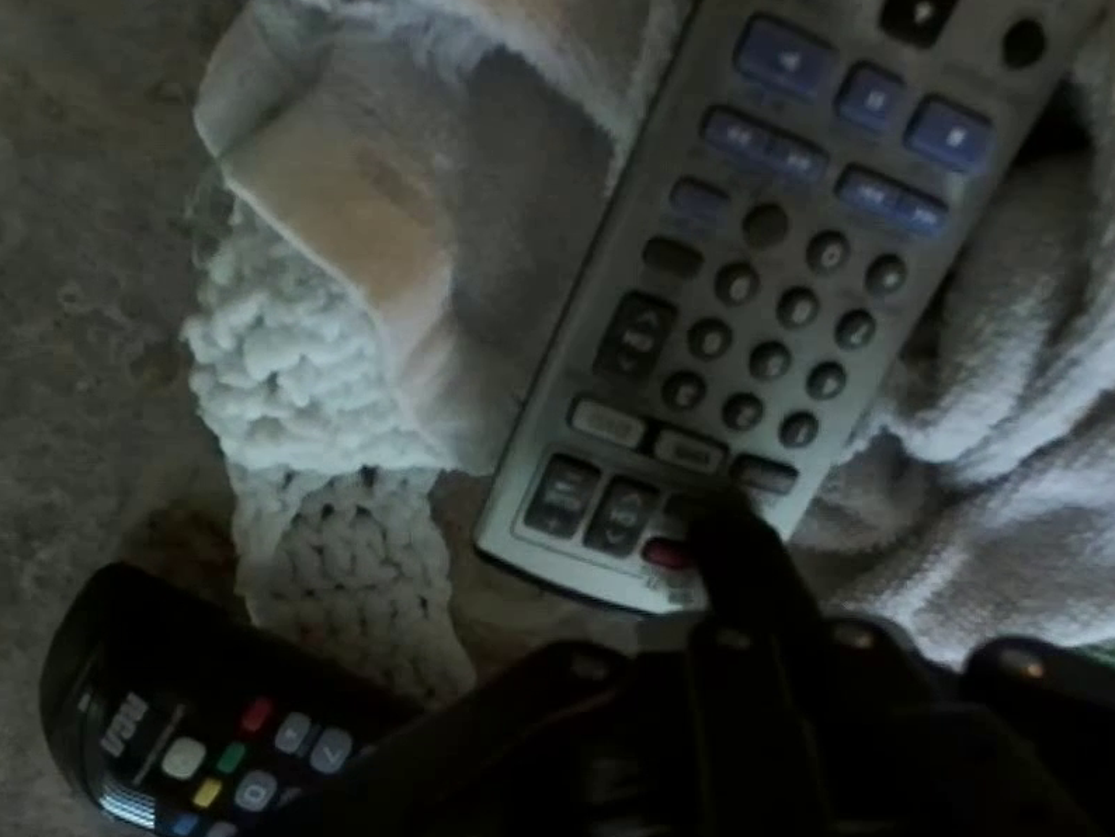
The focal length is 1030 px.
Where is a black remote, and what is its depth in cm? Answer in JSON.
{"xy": [201, 718], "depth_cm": 19.4}
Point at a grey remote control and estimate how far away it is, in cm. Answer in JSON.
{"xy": [868, 65], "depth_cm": 13.3}
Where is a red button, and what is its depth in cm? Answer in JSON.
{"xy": [663, 549], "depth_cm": 16.5}
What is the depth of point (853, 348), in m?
0.149
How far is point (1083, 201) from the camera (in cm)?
14.2
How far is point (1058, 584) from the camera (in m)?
0.175
